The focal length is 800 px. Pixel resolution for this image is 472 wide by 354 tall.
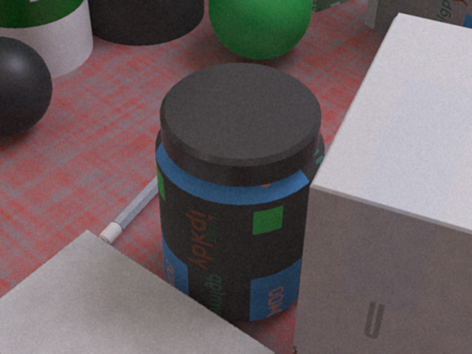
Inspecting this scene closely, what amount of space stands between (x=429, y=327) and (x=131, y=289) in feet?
0.51

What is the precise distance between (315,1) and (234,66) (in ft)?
0.77

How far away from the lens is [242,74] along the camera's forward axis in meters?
0.35

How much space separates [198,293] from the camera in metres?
0.36

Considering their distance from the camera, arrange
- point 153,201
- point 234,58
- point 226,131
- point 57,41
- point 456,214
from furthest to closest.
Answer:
point 234,58 → point 57,41 → point 153,201 → point 226,131 → point 456,214

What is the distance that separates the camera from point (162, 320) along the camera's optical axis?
34.7 cm

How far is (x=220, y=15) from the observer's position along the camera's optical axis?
49.5cm

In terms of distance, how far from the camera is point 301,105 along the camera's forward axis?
331 millimetres

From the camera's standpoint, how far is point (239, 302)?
1.180 feet

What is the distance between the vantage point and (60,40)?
499 mm

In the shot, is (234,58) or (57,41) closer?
(57,41)

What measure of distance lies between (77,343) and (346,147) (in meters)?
0.16

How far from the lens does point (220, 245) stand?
33.5 cm

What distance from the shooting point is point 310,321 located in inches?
10.43

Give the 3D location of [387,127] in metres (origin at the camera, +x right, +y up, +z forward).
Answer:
(0.046, 0.015, 0.243)

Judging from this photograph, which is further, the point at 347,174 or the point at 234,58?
the point at 234,58

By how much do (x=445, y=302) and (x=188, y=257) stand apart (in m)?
0.14

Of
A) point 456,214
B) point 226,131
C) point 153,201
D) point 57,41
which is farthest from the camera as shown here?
point 57,41

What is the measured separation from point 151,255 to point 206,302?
0.05m

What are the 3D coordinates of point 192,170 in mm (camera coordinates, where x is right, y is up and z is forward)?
(-17, 2, 316)

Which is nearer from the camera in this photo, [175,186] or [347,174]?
[347,174]

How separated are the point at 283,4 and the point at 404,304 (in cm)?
28.3

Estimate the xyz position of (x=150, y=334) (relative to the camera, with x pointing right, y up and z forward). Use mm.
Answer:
(-36, -67, 341)
